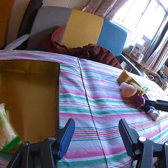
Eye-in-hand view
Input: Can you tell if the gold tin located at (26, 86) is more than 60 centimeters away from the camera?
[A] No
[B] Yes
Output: [A] No
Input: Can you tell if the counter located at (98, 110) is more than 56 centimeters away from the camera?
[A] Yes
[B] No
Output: [B] No
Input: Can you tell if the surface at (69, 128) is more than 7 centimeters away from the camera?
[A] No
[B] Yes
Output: [B] Yes
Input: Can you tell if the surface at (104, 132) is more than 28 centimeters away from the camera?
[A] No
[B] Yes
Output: [A] No
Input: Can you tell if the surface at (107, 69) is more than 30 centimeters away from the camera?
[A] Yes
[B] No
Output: [A] Yes
